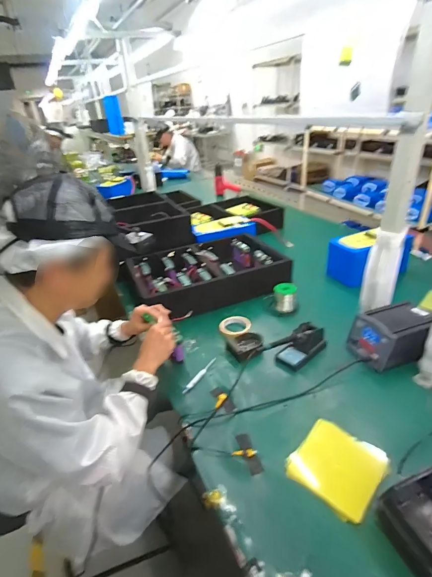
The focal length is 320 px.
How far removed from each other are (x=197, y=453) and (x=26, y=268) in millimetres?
478

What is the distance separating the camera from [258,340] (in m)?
0.90

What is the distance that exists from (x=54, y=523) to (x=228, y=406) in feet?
1.49

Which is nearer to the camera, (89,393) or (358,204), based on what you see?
(89,393)

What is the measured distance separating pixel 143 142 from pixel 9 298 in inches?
80.17

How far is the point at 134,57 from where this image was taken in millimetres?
2153

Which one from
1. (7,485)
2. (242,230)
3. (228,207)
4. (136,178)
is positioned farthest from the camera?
(136,178)

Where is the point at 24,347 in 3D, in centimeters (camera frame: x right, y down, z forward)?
(-35.6, 11.0, 59.1)

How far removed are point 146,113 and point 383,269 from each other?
192.1 centimetres

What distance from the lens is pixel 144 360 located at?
2.454 feet

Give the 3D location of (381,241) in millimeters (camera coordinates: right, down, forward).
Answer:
(409, -116, 789)

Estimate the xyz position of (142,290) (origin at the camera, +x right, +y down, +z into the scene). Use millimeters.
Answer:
(-234, 7, 1018)

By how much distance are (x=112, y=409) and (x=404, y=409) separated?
0.66 meters

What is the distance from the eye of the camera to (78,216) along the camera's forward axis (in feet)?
1.90

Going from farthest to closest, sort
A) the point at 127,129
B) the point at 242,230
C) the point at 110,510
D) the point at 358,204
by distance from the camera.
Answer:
the point at 127,129 → the point at 358,204 → the point at 242,230 → the point at 110,510

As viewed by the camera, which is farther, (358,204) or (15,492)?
(358,204)

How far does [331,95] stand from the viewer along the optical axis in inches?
31.57

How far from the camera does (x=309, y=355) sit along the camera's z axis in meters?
0.83

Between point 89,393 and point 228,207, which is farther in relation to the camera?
point 228,207

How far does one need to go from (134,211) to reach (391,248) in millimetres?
1075

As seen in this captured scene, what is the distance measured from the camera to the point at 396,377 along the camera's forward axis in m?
0.77

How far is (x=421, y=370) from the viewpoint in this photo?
758mm

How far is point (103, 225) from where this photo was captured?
62.0cm
